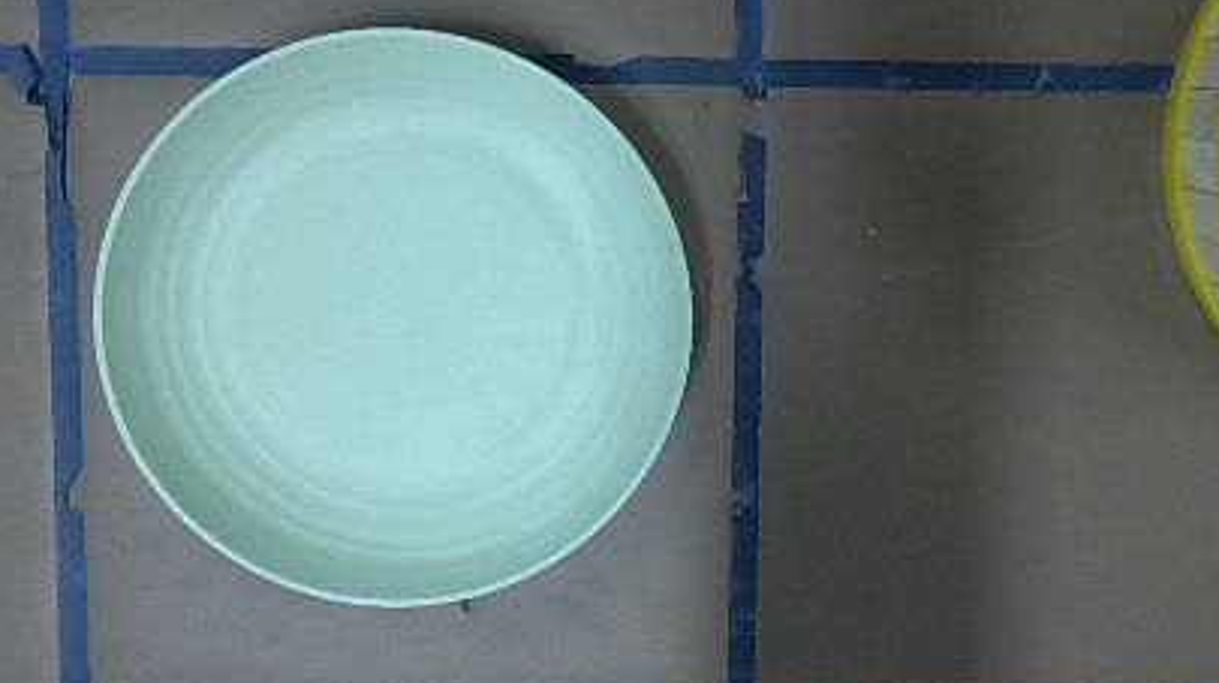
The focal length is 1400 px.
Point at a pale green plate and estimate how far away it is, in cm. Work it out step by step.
Pixel: (392, 320)
Edge pixels: (182, 109), (599, 526)
Apparent size = sqrt((599 - 182)**2 + (526 - 109)**2) = 590 px
Real size ~ 20.0 cm
Depth = focal length * real size / apparent size = 1400 * 20.0 / 590 = 47.5 cm
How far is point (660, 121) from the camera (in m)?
0.505
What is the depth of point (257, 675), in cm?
51.4
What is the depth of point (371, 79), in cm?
48.0
